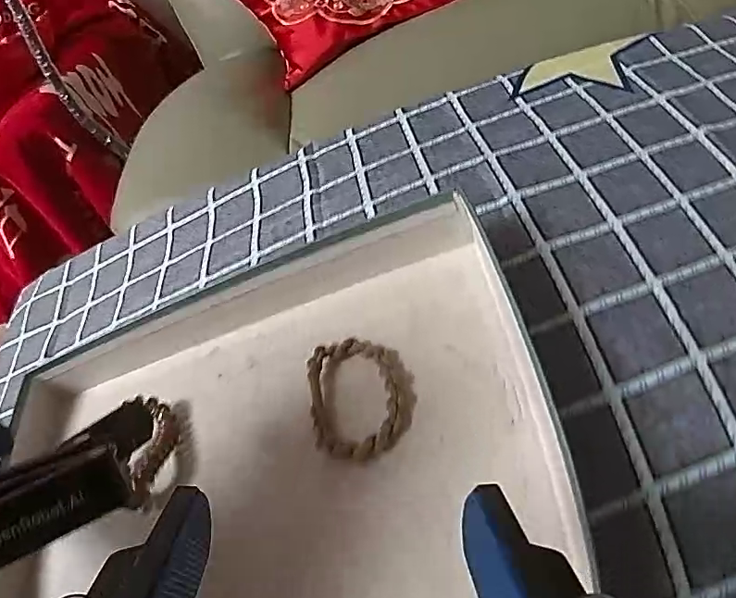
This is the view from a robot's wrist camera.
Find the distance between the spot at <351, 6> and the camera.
74.6 cm

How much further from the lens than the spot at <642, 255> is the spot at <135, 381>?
7.6 cm

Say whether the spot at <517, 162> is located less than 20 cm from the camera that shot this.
no

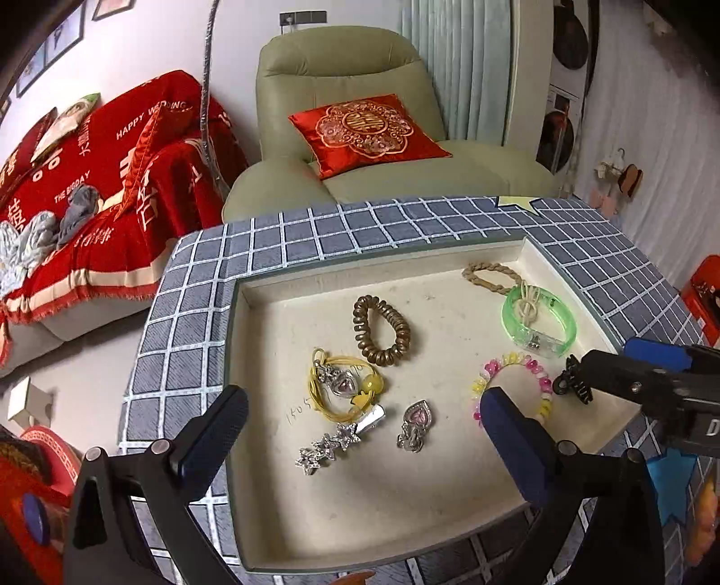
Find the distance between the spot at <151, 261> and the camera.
60.5 cm

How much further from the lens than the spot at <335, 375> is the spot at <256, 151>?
106.4 cm

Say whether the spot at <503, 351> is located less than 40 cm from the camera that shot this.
yes

